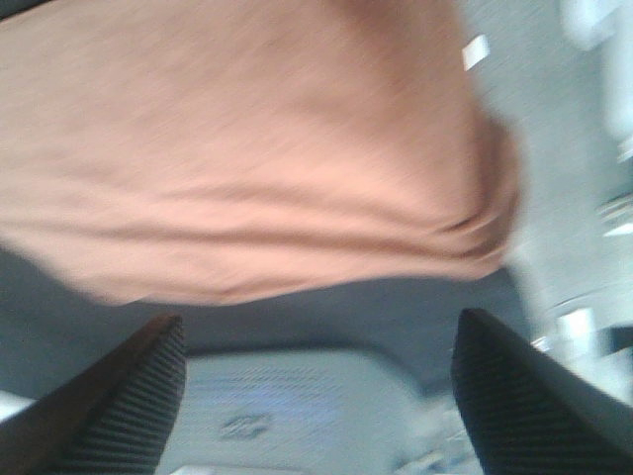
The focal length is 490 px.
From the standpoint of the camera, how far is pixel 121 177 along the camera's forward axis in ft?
1.207

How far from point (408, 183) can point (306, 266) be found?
0.152m

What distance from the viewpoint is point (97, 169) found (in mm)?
362

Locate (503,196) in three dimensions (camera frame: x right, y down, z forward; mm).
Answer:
(132, -17, 352)

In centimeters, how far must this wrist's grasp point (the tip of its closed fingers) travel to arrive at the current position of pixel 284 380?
56.9

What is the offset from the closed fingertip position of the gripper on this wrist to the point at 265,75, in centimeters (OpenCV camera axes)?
(-2.9, -11.2, 15.6)

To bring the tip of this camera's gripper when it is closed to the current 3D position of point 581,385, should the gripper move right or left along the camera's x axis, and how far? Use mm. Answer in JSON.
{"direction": "right", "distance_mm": 43}

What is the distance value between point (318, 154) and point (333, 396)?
1.445 feet

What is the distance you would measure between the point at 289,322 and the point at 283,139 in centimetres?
30.2

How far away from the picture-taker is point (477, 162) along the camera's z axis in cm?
32.4

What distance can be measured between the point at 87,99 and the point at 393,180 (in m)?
0.202

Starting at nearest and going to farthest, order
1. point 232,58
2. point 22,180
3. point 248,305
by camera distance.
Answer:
point 232,58
point 22,180
point 248,305

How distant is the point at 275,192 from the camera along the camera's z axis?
365 mm

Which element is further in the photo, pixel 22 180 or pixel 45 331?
pixel 45 331

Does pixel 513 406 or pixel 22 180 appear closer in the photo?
pixel 513 406

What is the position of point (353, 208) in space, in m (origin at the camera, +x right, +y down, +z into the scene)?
(0.028, -0.009, 0.373)

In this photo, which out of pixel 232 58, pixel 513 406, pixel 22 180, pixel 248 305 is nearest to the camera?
pixel 513 406

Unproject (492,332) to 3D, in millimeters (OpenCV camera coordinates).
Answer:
(36, 23, 101)

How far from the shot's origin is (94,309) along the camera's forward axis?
590mm

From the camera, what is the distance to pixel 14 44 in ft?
0.903

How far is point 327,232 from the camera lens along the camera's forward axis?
0.404 metres

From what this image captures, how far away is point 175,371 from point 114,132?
257 mm

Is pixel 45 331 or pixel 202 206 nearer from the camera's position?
pixel 202 206

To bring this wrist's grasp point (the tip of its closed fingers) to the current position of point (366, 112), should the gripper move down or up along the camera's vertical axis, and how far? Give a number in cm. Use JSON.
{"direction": "up", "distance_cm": 9.5}

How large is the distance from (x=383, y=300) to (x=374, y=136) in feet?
0.772

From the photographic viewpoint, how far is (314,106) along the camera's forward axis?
11.48 inches

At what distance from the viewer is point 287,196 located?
0.368 meters
